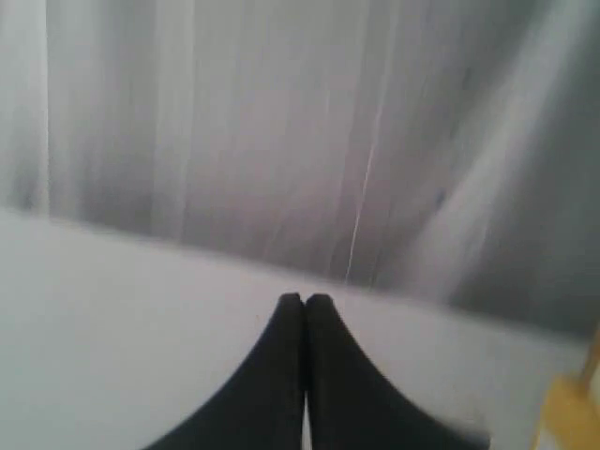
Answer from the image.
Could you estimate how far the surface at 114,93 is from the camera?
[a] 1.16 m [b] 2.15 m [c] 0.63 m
c

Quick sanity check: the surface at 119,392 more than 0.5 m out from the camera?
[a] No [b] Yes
a

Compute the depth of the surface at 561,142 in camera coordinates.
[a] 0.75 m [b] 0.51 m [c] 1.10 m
b

